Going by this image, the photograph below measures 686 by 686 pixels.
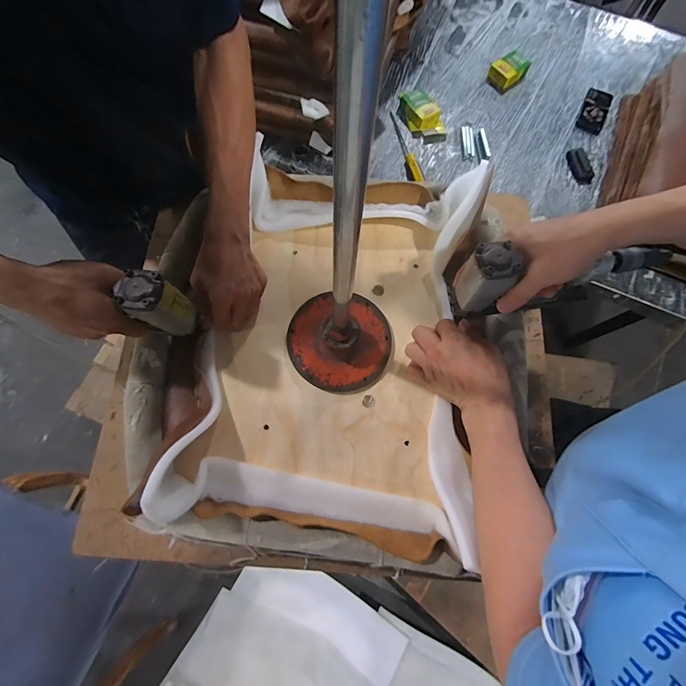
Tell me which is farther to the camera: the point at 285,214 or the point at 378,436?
the point at 285,214

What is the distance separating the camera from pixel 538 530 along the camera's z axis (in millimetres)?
324

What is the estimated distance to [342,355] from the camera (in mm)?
490

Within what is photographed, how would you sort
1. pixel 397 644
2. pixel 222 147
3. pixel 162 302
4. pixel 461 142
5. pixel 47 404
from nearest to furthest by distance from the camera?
1. pixel 162 302
2. pixel 222 147
3. pixel 461 142
4. pixel 397 644
5. pixel 47 404

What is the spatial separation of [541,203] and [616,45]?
28.16 inches

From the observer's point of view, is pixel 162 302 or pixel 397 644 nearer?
pixel 162 302

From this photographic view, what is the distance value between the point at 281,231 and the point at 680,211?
18.76 inches

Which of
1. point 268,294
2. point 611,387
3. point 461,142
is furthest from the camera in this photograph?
point 611,387

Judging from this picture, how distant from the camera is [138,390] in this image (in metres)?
0.451

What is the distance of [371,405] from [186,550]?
0.319m

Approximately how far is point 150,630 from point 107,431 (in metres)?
1.224

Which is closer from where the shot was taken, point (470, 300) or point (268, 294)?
point (470, 300)

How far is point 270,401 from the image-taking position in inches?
18.85

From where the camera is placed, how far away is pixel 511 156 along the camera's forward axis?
102.9 centimetres

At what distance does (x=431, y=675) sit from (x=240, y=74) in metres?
1.670

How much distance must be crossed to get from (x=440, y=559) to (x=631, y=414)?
26.6 centimetres

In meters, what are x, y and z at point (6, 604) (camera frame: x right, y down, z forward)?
(-0.697, 0.542, 0.717)

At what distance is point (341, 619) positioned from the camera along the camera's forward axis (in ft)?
3.936

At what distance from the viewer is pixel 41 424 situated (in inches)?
57.04

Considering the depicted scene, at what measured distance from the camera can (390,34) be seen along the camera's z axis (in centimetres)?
88.1

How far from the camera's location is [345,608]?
1.216m

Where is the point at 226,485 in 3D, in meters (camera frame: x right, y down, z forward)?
(-0.148, 0.181, 0.440)

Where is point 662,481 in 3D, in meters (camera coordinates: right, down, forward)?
(0.208, 0.090, 0.225)
